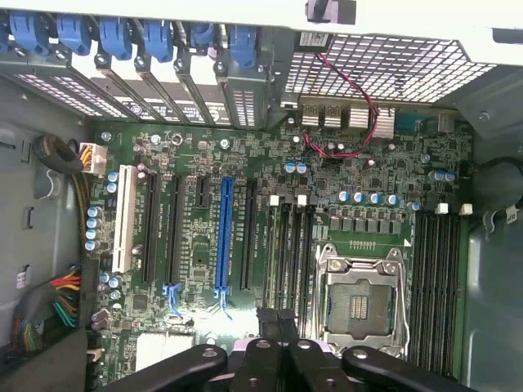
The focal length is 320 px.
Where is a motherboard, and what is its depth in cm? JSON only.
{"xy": [239, 212], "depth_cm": 26.9}
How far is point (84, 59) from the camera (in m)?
0.162
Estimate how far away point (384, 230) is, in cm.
26.4
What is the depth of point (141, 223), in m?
0.268
